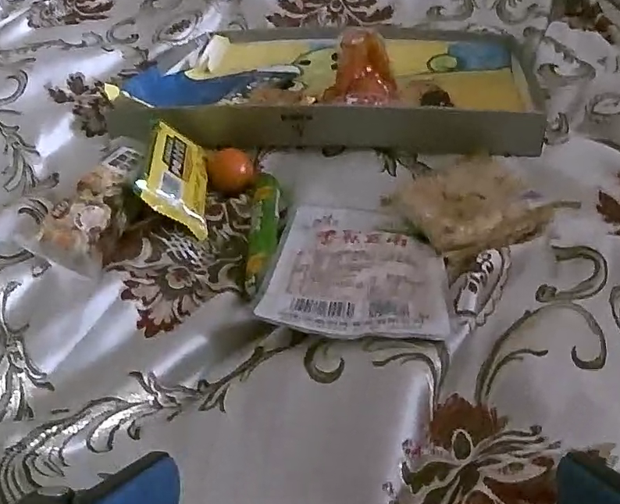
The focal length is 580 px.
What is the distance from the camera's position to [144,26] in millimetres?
714

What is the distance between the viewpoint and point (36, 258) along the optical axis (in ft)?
1.034

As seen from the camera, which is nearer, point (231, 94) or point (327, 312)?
point (327, 312)

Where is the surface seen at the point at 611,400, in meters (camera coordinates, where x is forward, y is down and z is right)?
(0.229, 0.064, 0.134)

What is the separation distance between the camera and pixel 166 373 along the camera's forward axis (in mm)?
264

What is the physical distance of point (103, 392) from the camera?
251mm

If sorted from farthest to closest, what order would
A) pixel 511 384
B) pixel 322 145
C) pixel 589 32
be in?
pixel 589 32 → pixel 322 145 → pixel 511 384

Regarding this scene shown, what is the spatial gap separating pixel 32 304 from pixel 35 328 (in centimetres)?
1.9

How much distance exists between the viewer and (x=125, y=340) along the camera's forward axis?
0.971 feet

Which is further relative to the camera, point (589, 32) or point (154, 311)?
point (589, 32)

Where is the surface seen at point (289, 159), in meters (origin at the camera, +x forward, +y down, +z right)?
(0.453, -0.073, -0.017)

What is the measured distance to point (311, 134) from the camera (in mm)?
437

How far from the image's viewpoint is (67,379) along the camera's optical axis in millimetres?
269

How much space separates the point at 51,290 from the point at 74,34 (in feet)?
1.622

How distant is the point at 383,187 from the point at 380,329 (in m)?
0.168

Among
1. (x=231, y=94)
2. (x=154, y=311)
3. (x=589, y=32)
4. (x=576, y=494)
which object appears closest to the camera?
(x=576, y=494)

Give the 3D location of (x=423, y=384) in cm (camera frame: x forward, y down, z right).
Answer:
(23.9, 5.6, 4.8)

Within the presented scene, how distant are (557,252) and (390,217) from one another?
117 millimetres

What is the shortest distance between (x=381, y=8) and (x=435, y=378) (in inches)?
24.56

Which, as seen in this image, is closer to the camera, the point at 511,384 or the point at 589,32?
the point at 511,384

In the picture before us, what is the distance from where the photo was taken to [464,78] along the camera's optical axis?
559 mm

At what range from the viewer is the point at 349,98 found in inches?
18.78

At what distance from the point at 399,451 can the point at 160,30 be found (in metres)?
0.650
